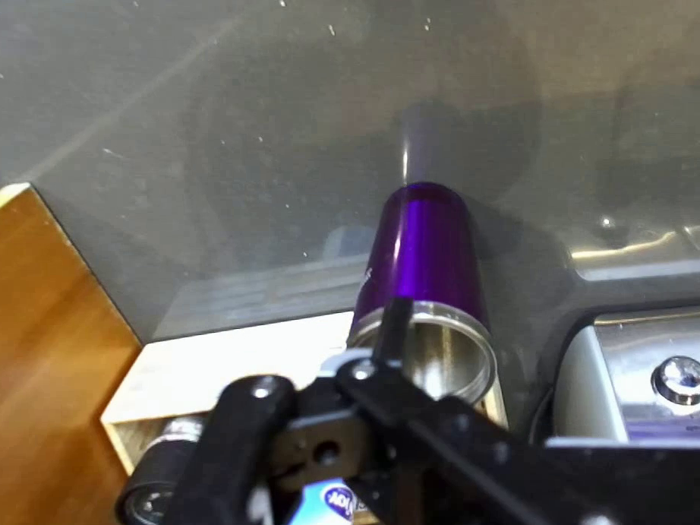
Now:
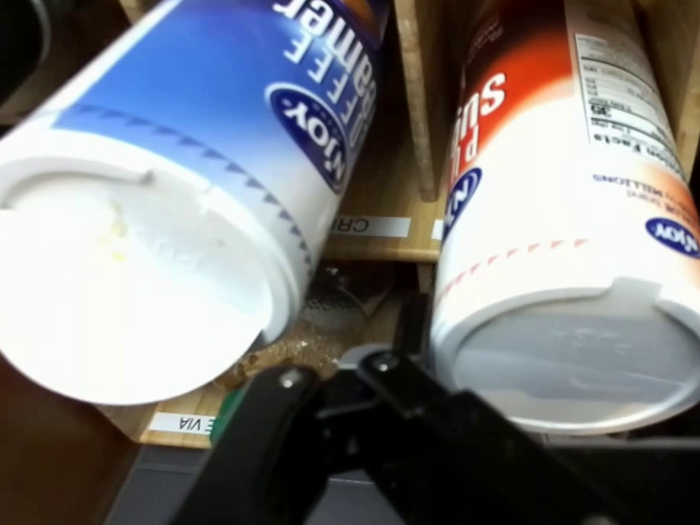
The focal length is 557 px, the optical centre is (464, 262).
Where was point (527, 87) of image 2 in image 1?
hidden
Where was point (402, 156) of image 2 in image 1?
hidden
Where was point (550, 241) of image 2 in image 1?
out of view
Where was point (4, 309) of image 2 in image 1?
out of view
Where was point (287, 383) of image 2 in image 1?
on the gripper
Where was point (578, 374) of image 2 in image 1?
out of view
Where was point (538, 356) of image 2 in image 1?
out of view
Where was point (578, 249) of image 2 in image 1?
out of view
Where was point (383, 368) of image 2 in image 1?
on the gripper
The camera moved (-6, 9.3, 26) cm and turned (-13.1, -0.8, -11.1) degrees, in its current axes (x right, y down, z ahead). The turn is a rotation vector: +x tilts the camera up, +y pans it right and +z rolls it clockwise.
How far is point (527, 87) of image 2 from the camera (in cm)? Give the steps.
In image 1: hidden, so can't triangulate
Depth by eye ≈ 16.1 cm
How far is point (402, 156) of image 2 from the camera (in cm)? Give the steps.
In image 1: hidden, so can't triangulate
Depth by eye ≈ 27.1 cm
